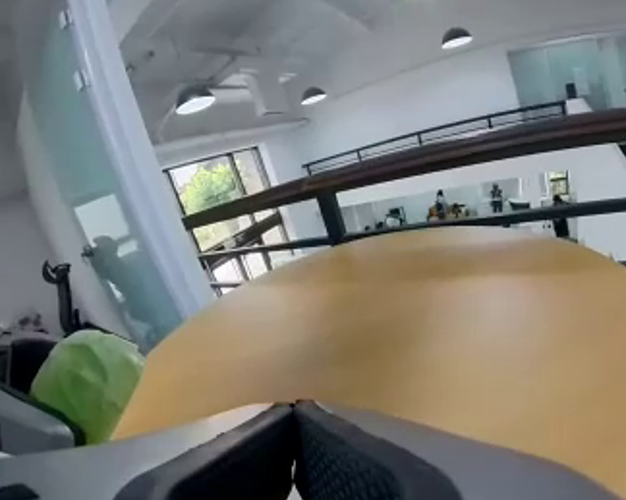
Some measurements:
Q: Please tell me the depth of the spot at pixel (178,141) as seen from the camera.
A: 4.03 m
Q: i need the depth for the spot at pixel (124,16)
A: 1.12 m
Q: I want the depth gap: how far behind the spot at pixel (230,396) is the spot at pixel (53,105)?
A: 0.76 m
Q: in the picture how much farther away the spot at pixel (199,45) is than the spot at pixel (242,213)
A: 2.33 m
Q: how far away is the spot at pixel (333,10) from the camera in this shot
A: 3.82 m
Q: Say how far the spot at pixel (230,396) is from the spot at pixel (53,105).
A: 1.82 m
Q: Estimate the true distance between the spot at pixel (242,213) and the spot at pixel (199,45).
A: 3.88 m
